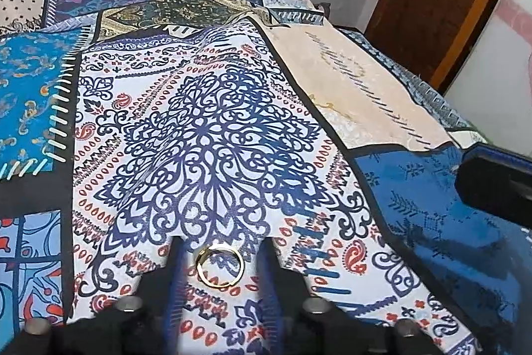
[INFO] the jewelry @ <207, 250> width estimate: 2 centimeters.
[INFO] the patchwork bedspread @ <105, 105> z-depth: 21 centimeters.
